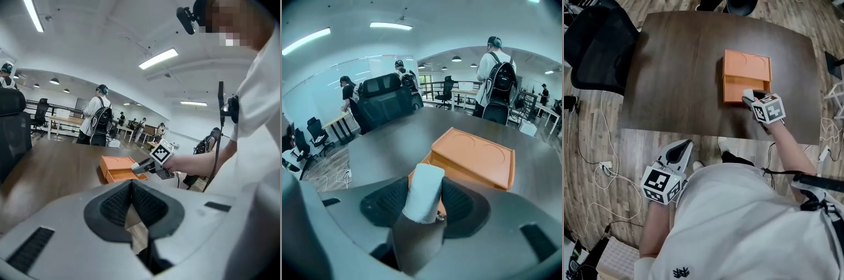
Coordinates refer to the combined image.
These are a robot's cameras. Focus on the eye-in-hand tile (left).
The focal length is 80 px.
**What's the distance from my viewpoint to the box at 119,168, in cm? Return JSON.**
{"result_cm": 49.0}

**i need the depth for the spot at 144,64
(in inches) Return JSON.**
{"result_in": 71.7}

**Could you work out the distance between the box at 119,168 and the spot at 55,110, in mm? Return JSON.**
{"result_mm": 3317}

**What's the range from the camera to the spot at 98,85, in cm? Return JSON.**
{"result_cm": 247.0}

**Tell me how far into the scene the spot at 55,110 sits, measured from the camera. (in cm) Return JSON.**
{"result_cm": 187.5}

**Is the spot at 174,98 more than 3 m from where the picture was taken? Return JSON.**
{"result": true}

